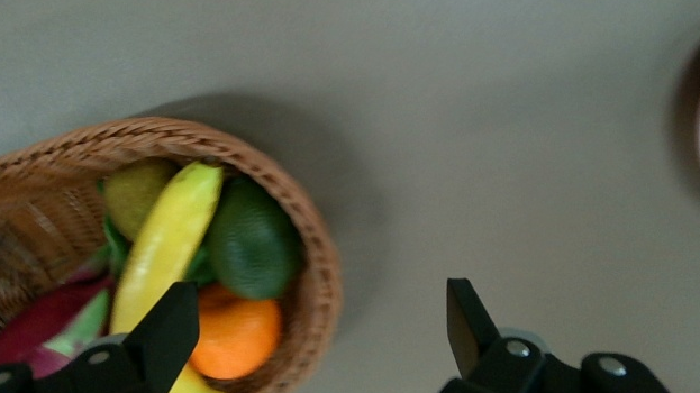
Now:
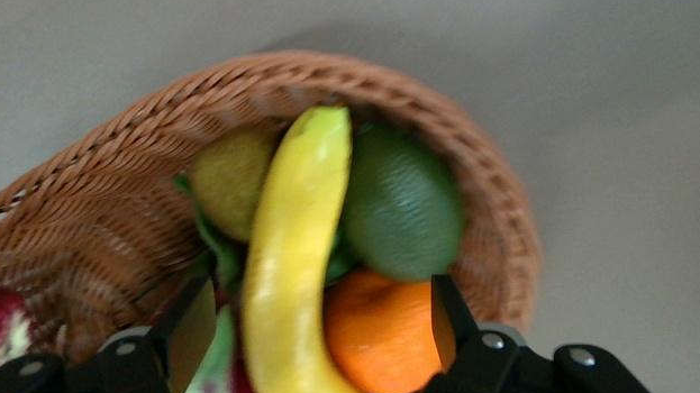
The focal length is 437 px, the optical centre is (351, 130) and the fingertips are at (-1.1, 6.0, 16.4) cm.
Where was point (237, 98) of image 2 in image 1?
[148, 143]
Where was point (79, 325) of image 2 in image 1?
out of view
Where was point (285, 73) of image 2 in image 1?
[182, 136]
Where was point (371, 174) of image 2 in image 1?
[231, 216]
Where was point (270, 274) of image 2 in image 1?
[138, 274]
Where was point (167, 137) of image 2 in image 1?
[93, 157]
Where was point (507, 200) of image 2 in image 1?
[322, 256]
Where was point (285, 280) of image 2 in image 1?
[148, 280]
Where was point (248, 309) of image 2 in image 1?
[118, 295]
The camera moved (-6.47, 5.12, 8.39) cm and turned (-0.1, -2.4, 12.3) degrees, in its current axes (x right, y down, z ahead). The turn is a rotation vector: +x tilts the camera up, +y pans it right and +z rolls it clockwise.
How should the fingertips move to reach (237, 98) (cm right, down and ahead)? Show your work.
In image 1: (148, 143)
Lens distortion: small
With the camera's turn undone = (148, 143) rotated by (0.1, 2.4, -12.3) degrees = (177, 182)
Shift in y = 182 - 98 = 84 px
Pixels from centre = 182 - 130 = 52 px
Depth = (focal length × move down - pixels from centre × move ahead) / shift = (437 × 5.12 - 52 × 8.39) / 84 = (2237.44 - 436.28) / 84 = 1801.16 / 84 = 21.4 cm
Right of the camera = (x - centre x) × depth / focal length = (237 - 351) × 21.4 / 437 = -5.6 cm
Down from the camera = (y - centre y) × depth / focal length = (98 - 130) × 21.4 / 437 = -1.6 cm
Offset = (right, down, depth) - fingertips = (-5.6, -1.6, 21.4) - (-1.1, 6.0, 16.4) = (-4.5, -7.6, 5.0) cm
Between the fingers? no
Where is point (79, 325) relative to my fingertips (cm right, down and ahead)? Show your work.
In image 1: out of view, so can't triangulate
Depth by eye ≈ 28.7 cm
Right of the camera ≈ -18.1 cm
Down from the camera ≈ 13.0 cm
Offset = (right, down, depth) - fingertips = (-18.1, 13.0, 28.7) - (-1.1, 6.0, 16.4) = (-17.0, 7.0, 12.3) cm
Between the fingers? no
